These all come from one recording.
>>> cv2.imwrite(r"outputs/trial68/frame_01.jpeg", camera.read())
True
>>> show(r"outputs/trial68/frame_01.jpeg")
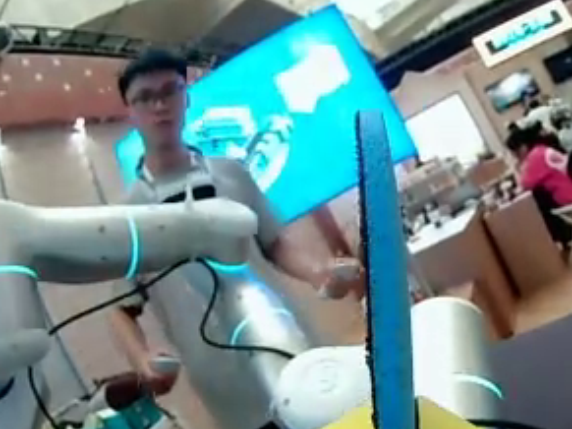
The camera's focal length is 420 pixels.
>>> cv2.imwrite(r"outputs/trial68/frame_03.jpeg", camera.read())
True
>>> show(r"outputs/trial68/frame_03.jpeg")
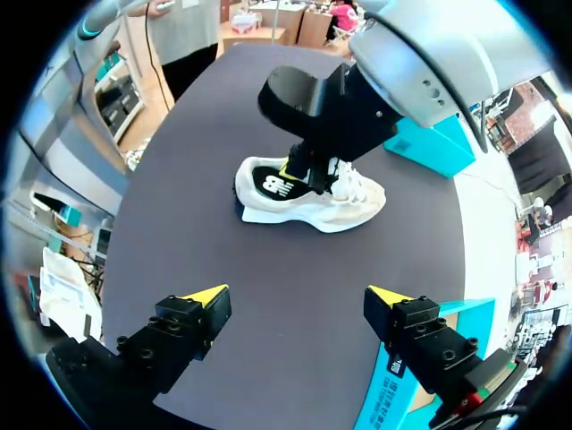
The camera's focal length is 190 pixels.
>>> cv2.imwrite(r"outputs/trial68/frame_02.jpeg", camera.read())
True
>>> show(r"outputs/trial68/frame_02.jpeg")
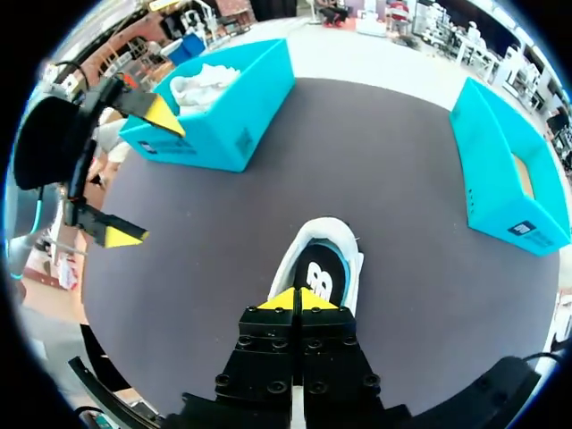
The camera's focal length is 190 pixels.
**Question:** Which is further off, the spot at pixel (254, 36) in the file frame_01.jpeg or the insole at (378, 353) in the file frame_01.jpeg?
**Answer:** The spot at pixel (254, 36) in the file frame_01.jpeg.

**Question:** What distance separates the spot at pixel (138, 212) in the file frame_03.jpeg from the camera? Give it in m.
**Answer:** 0.31 m.

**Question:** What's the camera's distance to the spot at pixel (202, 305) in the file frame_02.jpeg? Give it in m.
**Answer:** 0.25 m.

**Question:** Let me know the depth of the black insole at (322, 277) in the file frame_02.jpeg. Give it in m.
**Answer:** 0.16 m.

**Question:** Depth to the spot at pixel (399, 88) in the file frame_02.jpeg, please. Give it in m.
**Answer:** 0.35 m.

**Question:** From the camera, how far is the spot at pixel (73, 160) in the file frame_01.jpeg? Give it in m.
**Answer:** 3.04 m.

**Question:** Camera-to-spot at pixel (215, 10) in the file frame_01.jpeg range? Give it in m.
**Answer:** 5.29 m.

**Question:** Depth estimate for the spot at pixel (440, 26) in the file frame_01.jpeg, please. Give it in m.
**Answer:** 5.86 m.

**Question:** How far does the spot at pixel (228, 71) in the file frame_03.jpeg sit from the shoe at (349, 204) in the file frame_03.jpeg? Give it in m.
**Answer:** 0.63 m.

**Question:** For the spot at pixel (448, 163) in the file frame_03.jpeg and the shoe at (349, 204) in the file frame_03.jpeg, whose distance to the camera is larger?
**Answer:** The spot at pixel (448, 163) in the file frame_03.jpeg.

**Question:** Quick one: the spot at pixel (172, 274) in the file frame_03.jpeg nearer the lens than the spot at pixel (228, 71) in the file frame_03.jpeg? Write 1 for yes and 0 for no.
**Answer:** 1

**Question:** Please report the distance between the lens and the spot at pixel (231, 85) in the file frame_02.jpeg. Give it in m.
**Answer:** 0.20 m.

